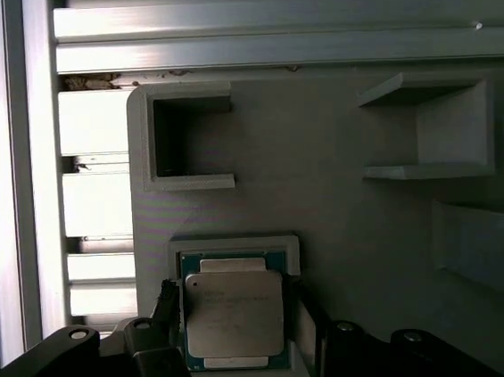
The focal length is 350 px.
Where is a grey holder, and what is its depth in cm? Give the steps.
Location: (453, 104)
Opposite edges: (425, 74), (427, 178)
Size in pixels = √((427 − 425)² + (178 − 74)²) = 104 px
Actual size ≈ 3.7 cm
Distance from the camera = focal length × actual size ÷ size in pixels = 350 × 3.7 ÷ 104 = 12.5 cm
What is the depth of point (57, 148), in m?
0.17
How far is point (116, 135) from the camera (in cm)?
17.1
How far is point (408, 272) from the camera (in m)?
0.17
